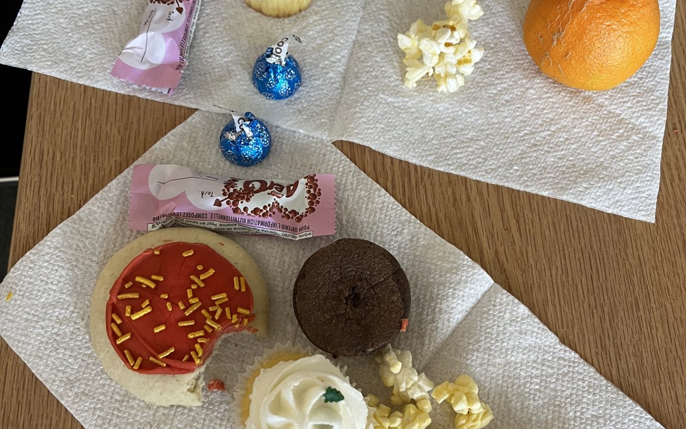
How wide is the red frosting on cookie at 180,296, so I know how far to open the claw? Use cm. 6.0 centimetres
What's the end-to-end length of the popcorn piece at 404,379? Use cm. 3.2 centimetres
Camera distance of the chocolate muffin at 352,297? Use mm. 301 millimetres
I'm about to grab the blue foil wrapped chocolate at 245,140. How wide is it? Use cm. 2.3 centimetres
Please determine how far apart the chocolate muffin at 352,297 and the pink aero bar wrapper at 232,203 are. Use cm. 6.9 centimetres
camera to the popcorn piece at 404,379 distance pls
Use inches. 11.9 inches
